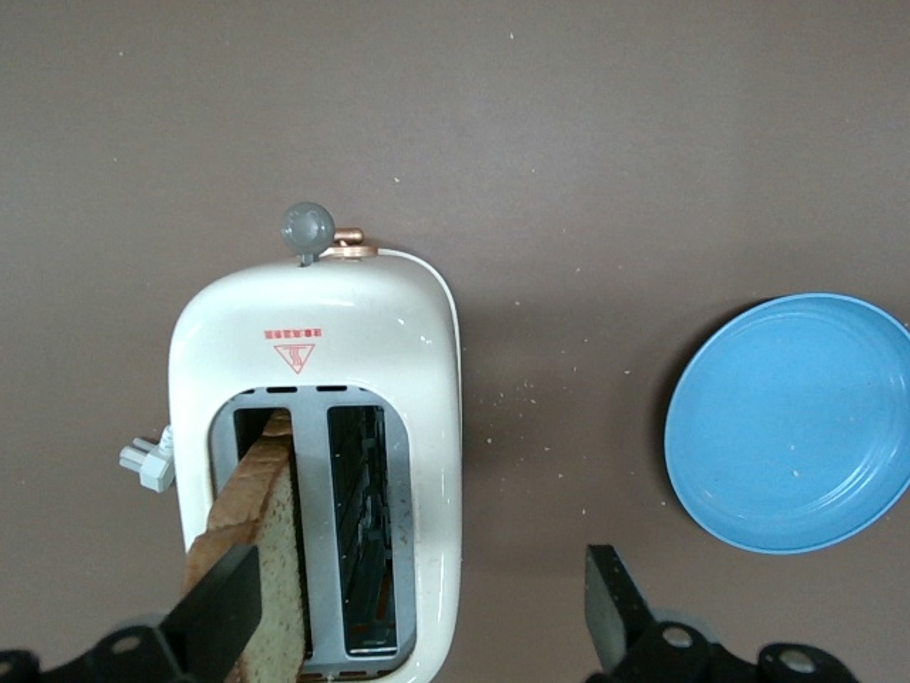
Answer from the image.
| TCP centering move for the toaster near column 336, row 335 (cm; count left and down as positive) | 4.2, -6.1 |
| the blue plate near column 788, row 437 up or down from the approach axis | down |
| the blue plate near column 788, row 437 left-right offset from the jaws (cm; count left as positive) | -26.1 |
